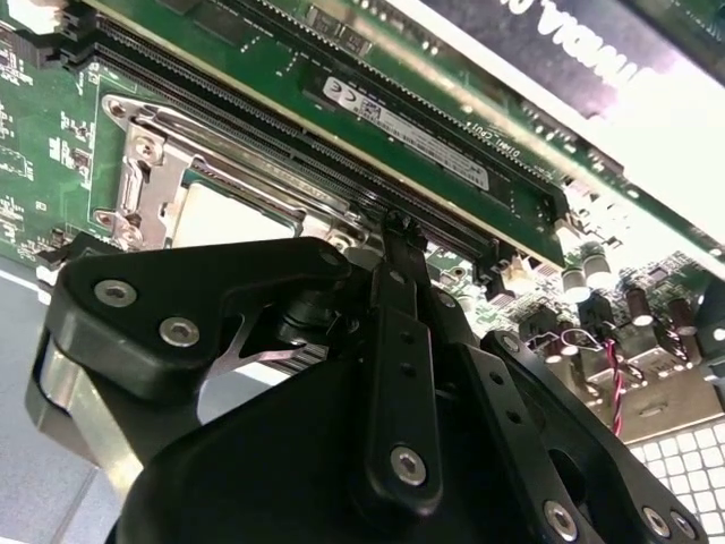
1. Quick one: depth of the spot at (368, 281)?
12.1 cm
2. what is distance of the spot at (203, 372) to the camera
7.0 cm
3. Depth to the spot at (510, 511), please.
6.5 cm
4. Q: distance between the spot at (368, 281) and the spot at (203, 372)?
5.8 cm
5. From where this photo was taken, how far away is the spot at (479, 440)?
7.9 cm
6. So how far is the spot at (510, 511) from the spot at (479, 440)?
1.5 cm
